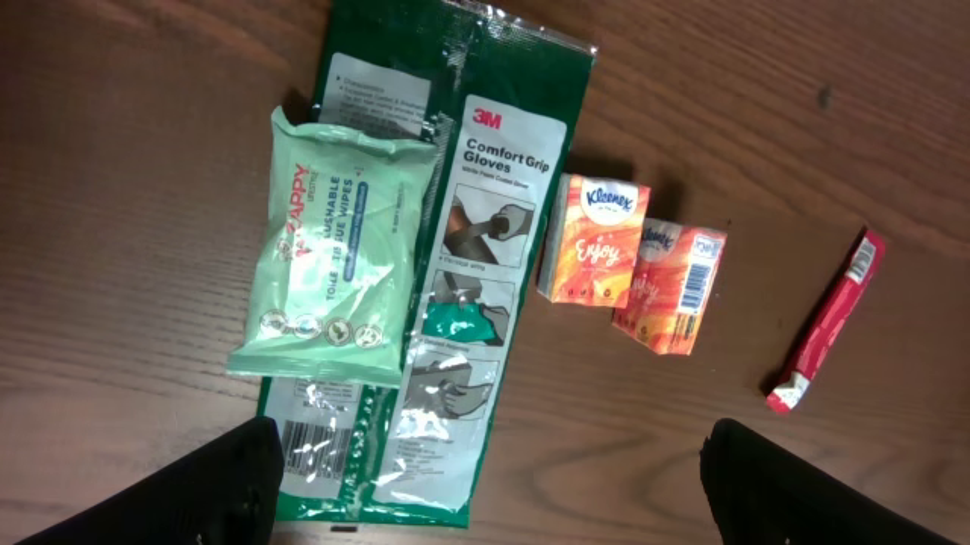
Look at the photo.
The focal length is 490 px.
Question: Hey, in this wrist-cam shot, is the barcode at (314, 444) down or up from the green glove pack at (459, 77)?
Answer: down

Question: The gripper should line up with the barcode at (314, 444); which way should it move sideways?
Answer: left

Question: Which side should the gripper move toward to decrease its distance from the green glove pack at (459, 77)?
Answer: left

